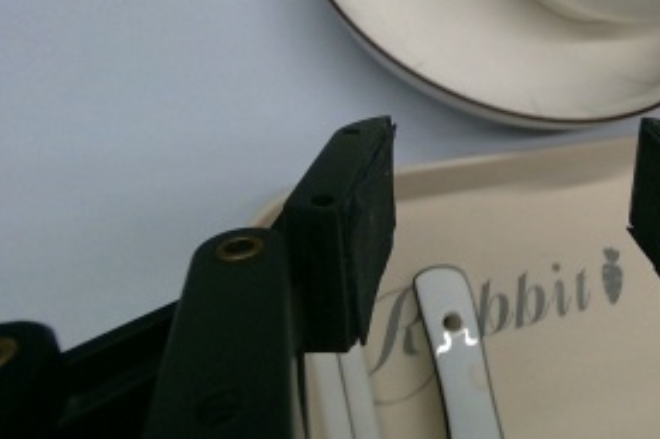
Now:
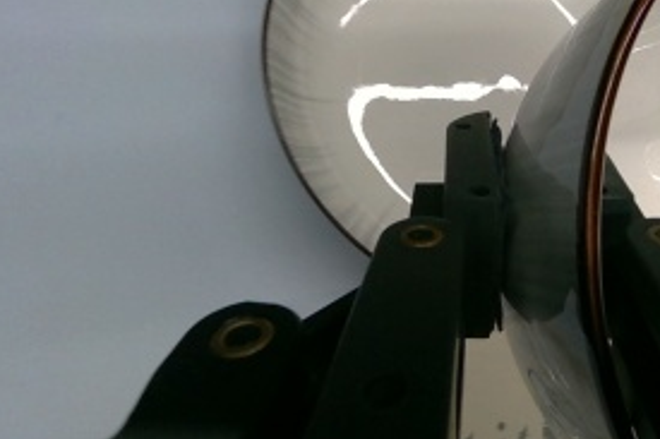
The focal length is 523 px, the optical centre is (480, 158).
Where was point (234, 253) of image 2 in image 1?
[277, 108]
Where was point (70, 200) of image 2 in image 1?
[132, 62]
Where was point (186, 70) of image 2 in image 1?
out of view
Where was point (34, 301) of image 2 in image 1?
[98, 139]
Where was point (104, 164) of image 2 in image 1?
[161, 36]
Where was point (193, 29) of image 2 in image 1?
out of view
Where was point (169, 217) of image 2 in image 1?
[218, 77]
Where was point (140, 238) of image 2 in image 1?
[192, 93]
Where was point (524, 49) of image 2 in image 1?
out of view
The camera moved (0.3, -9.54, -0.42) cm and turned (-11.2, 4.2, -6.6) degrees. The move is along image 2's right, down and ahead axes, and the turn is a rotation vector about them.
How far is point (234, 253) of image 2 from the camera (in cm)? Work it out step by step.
In image 1: (277, 108)
Lens distortion: small
With the camera's turn undone = (277, 108) rotated by (11.2, -4.2, 6.6) degrees = (235, -29)
Disparity in y = -29 - 253 = -282 px
Pixels from centre = -29 - 158 = -187 px
Depth = (focal length · move down - pixels from centre · move ahead) / disparity = (523 · (-9.54) - (-187) · (-0.42)) / (-282) = (-4989.42 - 78.54) / (-282) = -5067.96 / (-282) = 18.0 cm
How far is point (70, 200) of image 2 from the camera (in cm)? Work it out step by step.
In image 1: (132, 62)
Lens distortion: small
With the camera's turn undone = (132, 62) rotated by (11.2, -4.2, 6.6) degrees = (69, -106)
Disparity in y = -106 - 200 = -306 px
Pixels from centre = -106 - 158 = -264 px
Depth = (focal length · move down - pixels from centre · move ahead) / disparity = (523 · (-9.54) - (-264) · (-0.42)) / (-306) = (-4989.42 - 110.88) / (-306) = -5100.3 / (-306) = 16.7 cm
